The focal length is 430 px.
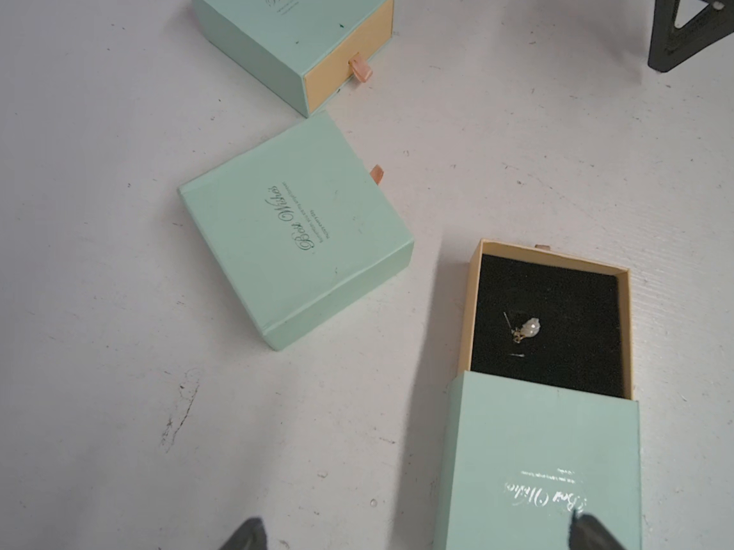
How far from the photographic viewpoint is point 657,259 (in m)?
0.268

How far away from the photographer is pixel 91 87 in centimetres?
27.6

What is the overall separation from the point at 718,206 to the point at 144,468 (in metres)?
0.378

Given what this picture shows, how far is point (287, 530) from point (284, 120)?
21.9 centimetres

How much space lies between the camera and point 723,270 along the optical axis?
0.884 ft

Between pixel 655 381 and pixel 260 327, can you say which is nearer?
pixel 260 327

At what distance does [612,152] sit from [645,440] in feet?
0.571

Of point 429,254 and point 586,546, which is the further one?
point 429,254

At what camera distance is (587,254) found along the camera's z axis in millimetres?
266

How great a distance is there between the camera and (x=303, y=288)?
0.690ft

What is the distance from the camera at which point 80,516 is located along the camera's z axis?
21.0 centimetres

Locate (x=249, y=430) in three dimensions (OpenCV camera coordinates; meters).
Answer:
(-0.060, 0.075, 0.224)

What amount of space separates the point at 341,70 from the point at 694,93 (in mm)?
260

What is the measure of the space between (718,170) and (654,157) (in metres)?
0.047

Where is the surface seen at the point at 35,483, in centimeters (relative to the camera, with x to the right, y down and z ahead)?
(-15.9, 9.3, 21.3)

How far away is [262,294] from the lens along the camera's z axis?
0.684 ft

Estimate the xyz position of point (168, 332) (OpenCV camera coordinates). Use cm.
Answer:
(-10.6, 2.9, 23.5)

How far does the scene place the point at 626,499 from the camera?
0.198m

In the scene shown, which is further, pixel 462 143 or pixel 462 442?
pixel 462 143

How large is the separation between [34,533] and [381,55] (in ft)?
1.042

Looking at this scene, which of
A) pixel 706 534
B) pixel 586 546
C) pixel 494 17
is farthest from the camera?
pixel 494 17

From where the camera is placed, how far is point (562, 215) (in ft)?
0.893

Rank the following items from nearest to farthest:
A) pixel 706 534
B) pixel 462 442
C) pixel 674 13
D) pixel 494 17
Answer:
pixel 462 442, pixel 706 534, pixel 674 13, pixel 494 17
